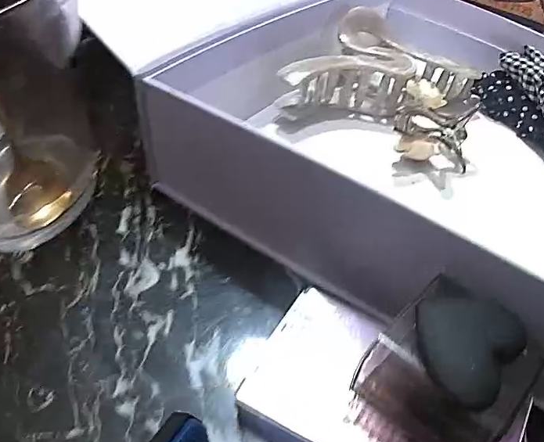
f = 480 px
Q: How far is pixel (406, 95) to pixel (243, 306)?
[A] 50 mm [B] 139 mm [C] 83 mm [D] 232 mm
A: B
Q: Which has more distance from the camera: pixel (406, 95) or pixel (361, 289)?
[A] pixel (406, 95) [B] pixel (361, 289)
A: A
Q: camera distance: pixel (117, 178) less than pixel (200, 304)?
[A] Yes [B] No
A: B
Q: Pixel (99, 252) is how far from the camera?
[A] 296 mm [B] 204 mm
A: B
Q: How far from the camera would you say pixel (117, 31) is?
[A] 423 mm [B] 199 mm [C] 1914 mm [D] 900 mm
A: B
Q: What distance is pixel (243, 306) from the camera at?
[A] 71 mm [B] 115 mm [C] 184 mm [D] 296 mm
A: C
